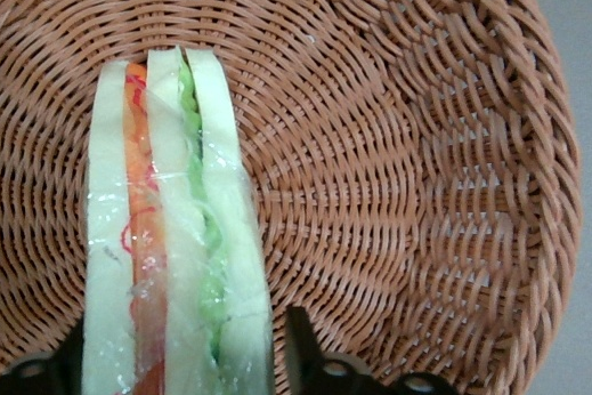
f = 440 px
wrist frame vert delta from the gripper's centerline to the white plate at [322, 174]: not in this picture
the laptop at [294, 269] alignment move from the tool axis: no laptop in view
fingertip-to-sandwich at [173, 247] distance: 0.05 m
